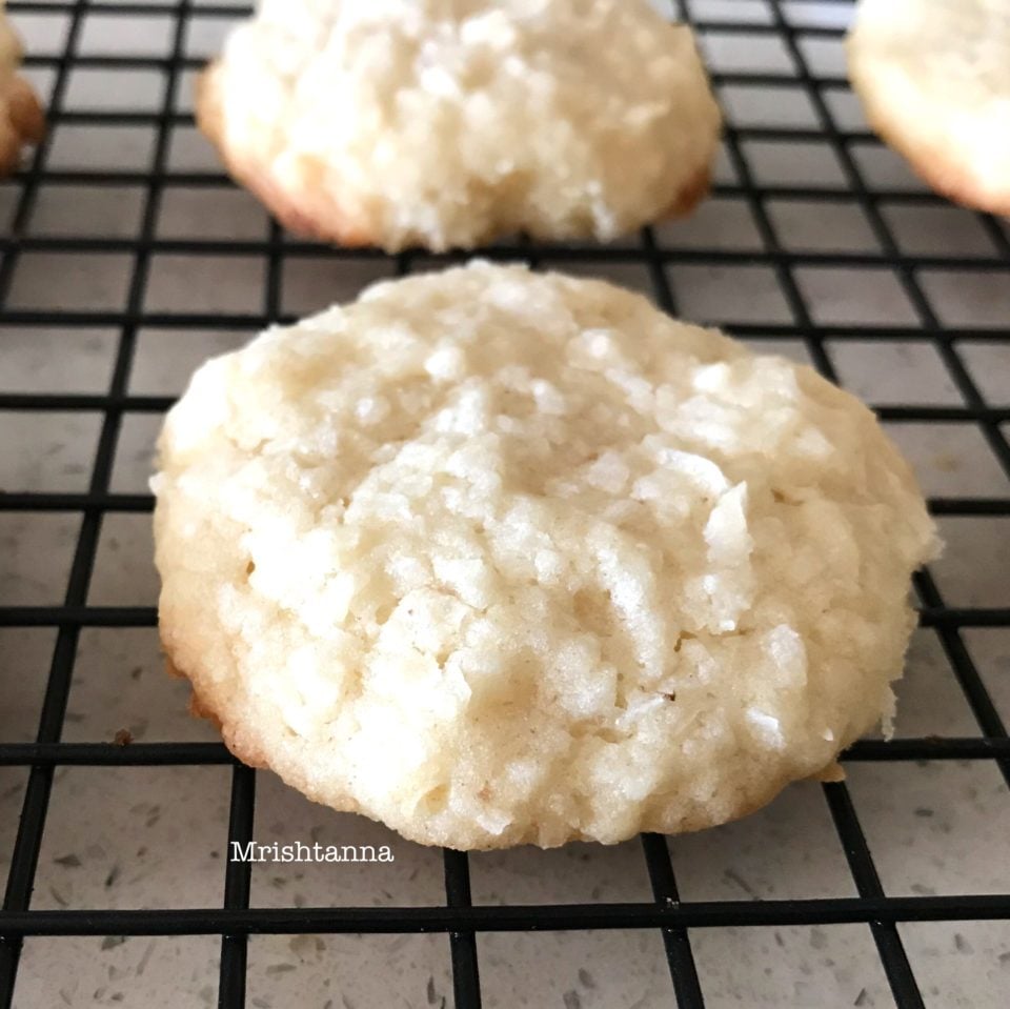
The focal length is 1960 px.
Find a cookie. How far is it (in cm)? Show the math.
Pixel: (531, 562)
Edge pixels: (158, 525), (905, 599)
Apparent size = √((905 - 158)² + (599 - 525)²) = 751 px
Physical size ≈ 6.0 cm
Depth = focal length · physical size / apparent size = 1960 · 6.0 / 751 = 15.7 cm
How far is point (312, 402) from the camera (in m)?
0.167
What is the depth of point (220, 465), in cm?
16.4
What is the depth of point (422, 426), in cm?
16.6
